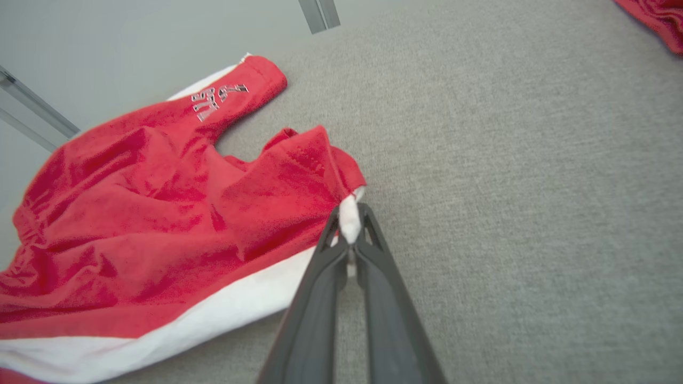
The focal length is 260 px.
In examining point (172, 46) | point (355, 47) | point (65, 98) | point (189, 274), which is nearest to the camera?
point (189, 274)

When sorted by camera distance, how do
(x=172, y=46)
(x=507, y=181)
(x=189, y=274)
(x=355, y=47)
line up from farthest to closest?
(x=172, y=46), (x=355, y=47), (x=189, y=274), (x=507, y=181)

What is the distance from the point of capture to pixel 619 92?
5.61 inches

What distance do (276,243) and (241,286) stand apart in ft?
0.091

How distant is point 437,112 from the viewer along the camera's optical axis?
0.573 feet

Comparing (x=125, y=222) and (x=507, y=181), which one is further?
(x=125, y=222)

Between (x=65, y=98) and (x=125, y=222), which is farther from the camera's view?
(x=65, y=98)

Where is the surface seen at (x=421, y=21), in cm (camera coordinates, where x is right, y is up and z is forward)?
(8.2, 17.0, 26.1)

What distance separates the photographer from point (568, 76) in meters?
0.160

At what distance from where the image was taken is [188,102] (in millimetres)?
265

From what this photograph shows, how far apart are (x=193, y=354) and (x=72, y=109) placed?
1223 mm

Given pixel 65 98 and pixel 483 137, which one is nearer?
pixel 483 137

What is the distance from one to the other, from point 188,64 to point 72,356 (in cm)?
80.0

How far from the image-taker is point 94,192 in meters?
0.209

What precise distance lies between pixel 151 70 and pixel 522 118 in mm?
959

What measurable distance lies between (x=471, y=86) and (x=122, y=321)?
267mm

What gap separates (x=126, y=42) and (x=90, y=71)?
0.197 meters

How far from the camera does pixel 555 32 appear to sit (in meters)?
0.188

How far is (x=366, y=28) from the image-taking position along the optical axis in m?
0.289

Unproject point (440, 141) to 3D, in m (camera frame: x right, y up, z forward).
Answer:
(0.062, 0.030, 0.161)

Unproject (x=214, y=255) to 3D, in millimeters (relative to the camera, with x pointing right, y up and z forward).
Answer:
(-73, -38, 154)

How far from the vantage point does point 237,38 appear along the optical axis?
2.222 feet

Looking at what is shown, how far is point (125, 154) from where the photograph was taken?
9.70 inches
